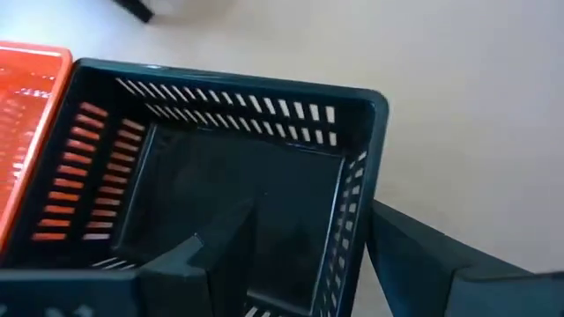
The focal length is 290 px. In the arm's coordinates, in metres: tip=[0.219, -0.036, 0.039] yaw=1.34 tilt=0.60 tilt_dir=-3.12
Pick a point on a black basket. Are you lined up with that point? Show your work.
Black basket: at (238, 167)
Where the gripper would land if it went straight down: (317, 215)
Gap right in the picture ≈ -0.044 m
Gap up in the picture ≈ 0.028 m
Picture right, in the arm's axes = (cos(yaw), sin(yaw)) = (cos(1.34), sin(1.34)) = (0.229, 0.973)
Picture up, in the arm's axes = (-sin(yaw), cos(yaw)) = (-0.973, 0.229)
Move = gap right × picture right + gap up × picture up = -0.044 × (0.229, 0.973) + 0.028 × (-0.973, 0.229) = (-0.037, -0.036) m
New position = tip + move = (0.219, -0.036) + (-0.037, -0.036) = (0.182, -0.072) m
Length of the move = √((-0.037)² + (-0.036)²) = 0.052 m
Lined up (within 0.02 m)? 0.052 ≥ 0.02, so no
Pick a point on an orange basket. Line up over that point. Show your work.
Orange basket: at (25, 114)
Where the gripper would land if it went straight down: (317, 215)
Gap right in the picture ≈ -0.219 m
Gap up in the picture ≈ 0.077 m
Picture right, in the arm's axes = (cos(yaw), sin(yaw)) = (cos(1.34), sin(1.34)) = (0.229, 0.973)
Picture up, in the arm's axes = (-sin(yaw), cos(yaw)) = (-0.973, 0.229)
Move = gap right × picture right + gap up × picture up = -0.219 × (0.229, 0.973) + 0.077 × (-0.973, 0.229) = (-0.125, -0.195) m
New position = tip + move = (0.219, -0.036) + (-0.125, -0.195) = (0.094, -0.231) m
Length of the move = √((-0.125)² + (-0.195)²) = 0.232 m
Lined up before moving (within 0.02 m)? 0.232 ≥ 0.02, so no
